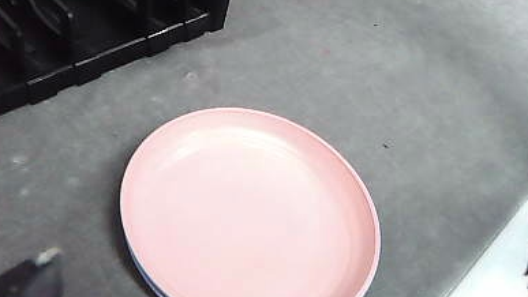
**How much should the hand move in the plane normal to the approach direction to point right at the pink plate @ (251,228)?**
37 millimeters to the left, then 183 millimeters down

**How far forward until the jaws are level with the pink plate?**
322 millimeters

